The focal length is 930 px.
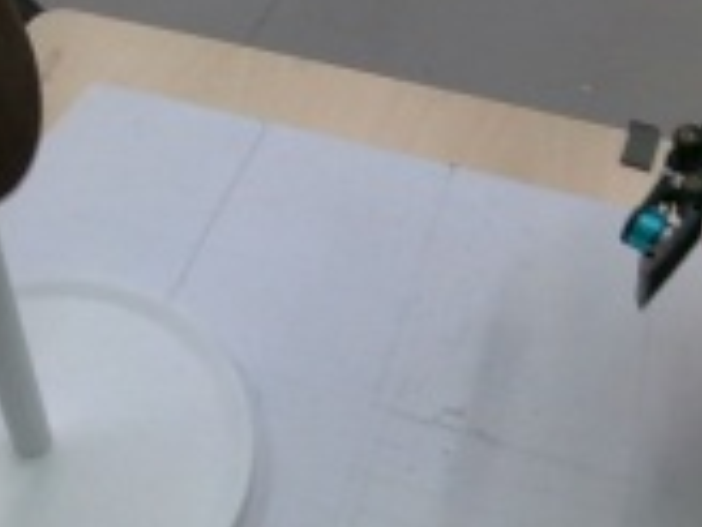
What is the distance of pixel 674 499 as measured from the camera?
1.471 ft

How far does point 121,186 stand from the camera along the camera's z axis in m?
0.56

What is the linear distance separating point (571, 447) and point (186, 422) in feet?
0.62

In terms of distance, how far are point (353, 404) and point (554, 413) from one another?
0.10m

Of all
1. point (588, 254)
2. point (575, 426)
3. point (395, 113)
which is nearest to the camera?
point (575, 426)

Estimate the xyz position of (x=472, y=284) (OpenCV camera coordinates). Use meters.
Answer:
(0.066, 0.013, 0.531)

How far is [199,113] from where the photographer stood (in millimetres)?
613

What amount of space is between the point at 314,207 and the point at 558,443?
199mm

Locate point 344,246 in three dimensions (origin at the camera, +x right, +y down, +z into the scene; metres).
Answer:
(-0.005, -0.009, 0.543)

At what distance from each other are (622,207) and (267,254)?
22.1cm

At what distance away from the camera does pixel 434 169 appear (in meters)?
0.60

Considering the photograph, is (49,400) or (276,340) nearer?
(49,400)

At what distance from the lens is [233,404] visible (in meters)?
0.44

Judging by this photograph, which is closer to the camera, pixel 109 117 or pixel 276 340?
pixel 276 340

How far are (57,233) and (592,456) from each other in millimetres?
315

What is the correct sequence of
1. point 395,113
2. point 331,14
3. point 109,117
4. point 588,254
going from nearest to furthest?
point 588,254 < point 109,117 < point 395,113 < point 331,14

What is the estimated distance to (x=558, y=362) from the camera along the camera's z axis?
1.636 ft

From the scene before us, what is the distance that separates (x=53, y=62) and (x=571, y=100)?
121.1 cm

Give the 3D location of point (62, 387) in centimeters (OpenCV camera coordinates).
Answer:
(-14.2, 6.1, 44.2)

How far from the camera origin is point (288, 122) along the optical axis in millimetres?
643

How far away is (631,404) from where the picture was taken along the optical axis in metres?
0.48

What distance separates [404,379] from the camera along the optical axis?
480 mm

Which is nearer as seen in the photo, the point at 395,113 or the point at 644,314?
the point at 644,314
